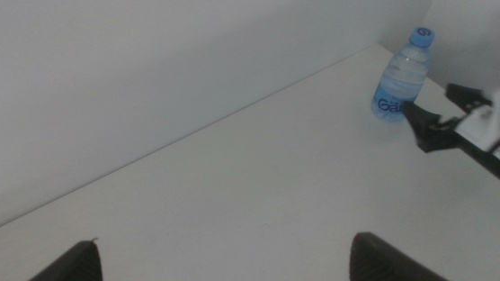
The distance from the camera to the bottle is 64.0 centimeters.
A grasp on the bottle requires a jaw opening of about 6.4 centimeters.
